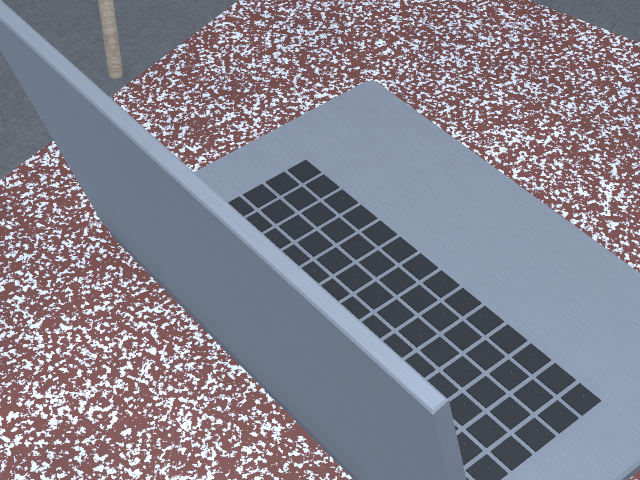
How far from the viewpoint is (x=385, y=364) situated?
441 millimetres

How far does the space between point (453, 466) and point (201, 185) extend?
0.511 ft

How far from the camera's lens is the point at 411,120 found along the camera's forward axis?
85.0 cm

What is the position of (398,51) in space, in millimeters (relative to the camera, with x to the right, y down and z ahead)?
(61, -146, 926)

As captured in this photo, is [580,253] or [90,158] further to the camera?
[580,253]

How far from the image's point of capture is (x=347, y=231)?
77.1 cm

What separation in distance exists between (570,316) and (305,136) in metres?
0.230

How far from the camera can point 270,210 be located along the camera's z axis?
2.571 ft

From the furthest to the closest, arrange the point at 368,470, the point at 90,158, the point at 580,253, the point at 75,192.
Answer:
the point at 75,192 > the point at 580,253 > the point at 90,158 > the point at 368,470

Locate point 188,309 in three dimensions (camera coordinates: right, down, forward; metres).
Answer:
(-0.080, 0.042, 0.732)

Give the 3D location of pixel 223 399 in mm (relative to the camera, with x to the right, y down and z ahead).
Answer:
(-56, 92, 693)

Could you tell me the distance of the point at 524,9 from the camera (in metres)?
0.966

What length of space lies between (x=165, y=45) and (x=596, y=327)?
72.42 inches

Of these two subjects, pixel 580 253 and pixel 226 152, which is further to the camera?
pixel 226 152

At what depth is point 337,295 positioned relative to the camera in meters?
0.733

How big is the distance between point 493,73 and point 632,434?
340 mm

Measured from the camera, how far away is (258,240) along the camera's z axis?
484 mm

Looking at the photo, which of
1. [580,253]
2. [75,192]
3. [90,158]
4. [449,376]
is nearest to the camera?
[90,158]

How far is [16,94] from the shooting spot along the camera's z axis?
2.322 meters

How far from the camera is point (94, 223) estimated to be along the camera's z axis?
0.792 m

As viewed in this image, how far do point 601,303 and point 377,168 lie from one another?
0.179m

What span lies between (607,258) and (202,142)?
0.957ft

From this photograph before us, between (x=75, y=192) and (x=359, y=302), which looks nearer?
(x=359, y=302)
